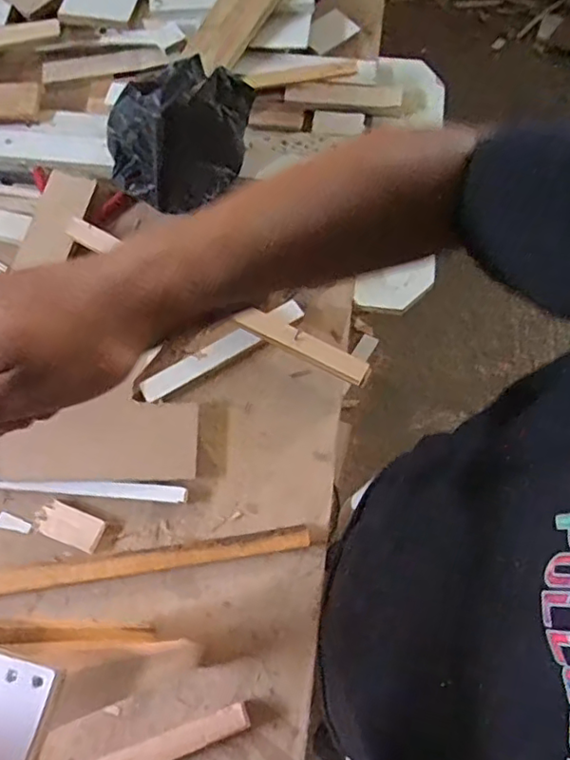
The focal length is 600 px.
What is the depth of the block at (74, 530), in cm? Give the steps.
Endpoints: (37, 512), (101, 540)
Real span ≈ 8.8 cm
Span in pixels = sqrt((101 - 37)^2 + (540 - 512)^2) = 70 px
Depth = focal length * real span / span in pixels = 600 * 8.8 / 70 = 75.4 cm
